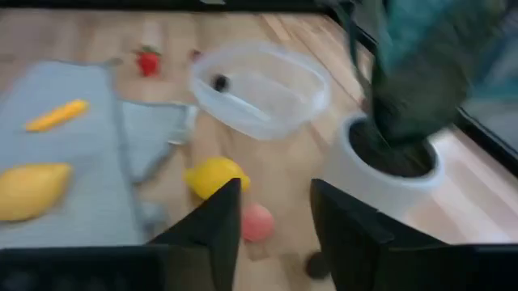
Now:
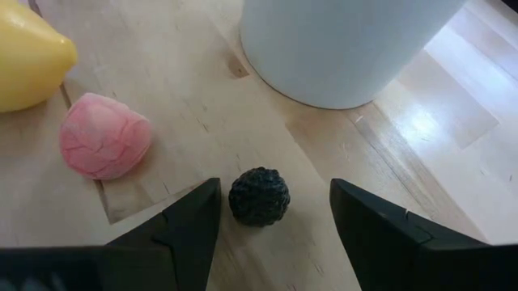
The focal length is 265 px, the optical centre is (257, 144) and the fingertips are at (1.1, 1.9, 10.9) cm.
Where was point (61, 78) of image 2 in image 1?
[243, 190]
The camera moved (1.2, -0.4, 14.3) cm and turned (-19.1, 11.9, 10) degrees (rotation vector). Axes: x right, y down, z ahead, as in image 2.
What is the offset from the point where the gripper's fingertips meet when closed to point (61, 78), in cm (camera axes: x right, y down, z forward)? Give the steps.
In image 1: (243, 190)
Lens distortion: small
With the camera's turn undone = (243, 190) rotated by (19.1, -11.9, -10) degrees = (187, 108)
Shift in x = 187 - 61 = 126 px
Pixels from centre = 187 - 257 = -70 px
Depth = (focal length × move right - pixels from centre × move ahead) / shift = (265 × 1.2 - (-70) × 14.3) / 126 = (318 - (-1001)) / 126 = 1319 / 126 = 10.5 cm
Right of the camera ≈ -7.9 cm
Down from the camera ≈ -2.7 cm
Offset = (right, down, depth) - fingertips = (-7.9, -2.7, 10.5) - (1.1, 1.9, 10.9) = (-9.0, -4.6, -0.4) cm
Would the fingertips close on that exact spot? no
